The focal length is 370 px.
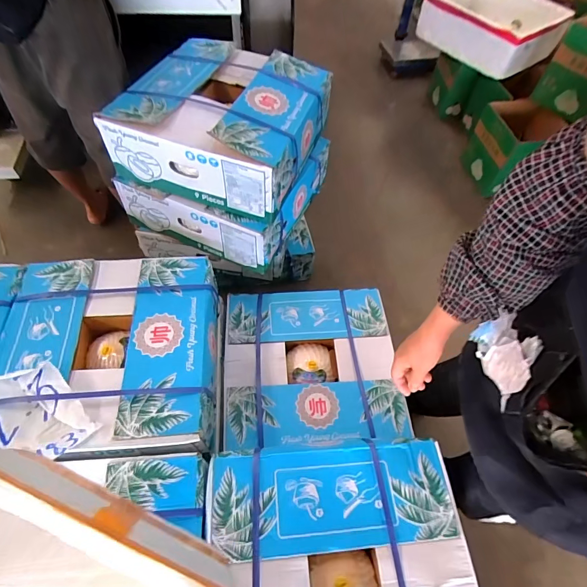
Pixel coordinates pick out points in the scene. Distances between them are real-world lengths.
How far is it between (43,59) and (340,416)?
42.80 inches

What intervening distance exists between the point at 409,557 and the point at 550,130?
174.2cm

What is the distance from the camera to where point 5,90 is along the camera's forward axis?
95.0 cm

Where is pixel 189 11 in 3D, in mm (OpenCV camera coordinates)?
(-291, -787, 1027)

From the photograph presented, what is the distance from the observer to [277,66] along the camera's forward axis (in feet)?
3.073

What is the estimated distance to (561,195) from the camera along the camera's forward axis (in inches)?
13.42

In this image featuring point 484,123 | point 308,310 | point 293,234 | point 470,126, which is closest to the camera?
point 308,310

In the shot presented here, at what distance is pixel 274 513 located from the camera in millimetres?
640

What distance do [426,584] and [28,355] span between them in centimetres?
85.7

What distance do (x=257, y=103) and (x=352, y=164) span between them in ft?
3.697

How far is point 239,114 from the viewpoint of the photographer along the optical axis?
32.40 inches

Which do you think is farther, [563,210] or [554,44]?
[554,44]

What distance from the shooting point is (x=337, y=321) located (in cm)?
102.1

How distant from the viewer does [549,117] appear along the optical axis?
1.550m

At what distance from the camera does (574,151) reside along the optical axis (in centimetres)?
32.9

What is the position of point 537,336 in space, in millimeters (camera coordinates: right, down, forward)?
(326, 57, 490)

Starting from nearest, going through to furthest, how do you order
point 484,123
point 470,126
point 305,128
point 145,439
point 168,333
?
point 145,439, point 168,333, point 305,128, point 484,123, point 470,126

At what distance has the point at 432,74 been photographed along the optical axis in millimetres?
2059

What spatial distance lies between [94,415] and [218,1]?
1.091 m

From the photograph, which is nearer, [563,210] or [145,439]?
[563,210]

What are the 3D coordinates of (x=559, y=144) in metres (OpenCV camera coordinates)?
(0.252, -0.141, 0.348)

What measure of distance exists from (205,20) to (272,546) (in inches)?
54.35

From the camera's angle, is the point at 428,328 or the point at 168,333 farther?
the point at 168,333
